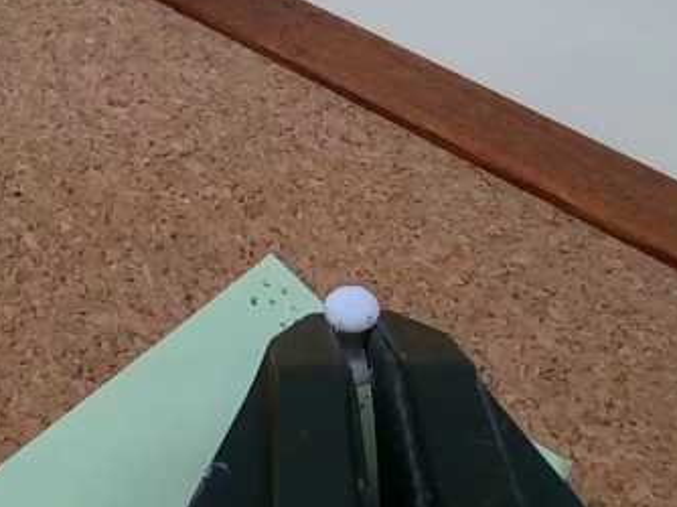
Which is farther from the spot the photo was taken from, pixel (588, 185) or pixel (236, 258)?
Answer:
The more distant is pixel (588, 185).
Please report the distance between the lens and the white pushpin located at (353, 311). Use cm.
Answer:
It's 9.8 centimeters away.
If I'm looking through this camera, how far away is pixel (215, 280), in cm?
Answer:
Roughly 11.4 centimeters from the viewpoint.
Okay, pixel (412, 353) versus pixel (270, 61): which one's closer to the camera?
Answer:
It looks like pixel (412, 353) is nearer.
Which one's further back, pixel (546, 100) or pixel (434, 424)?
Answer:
Pixel (546, 100).
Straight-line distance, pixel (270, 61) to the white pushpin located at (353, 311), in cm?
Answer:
6.9 centimeters or so.
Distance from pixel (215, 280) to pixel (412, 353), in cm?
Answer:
Looks like 4.1 centimeters.
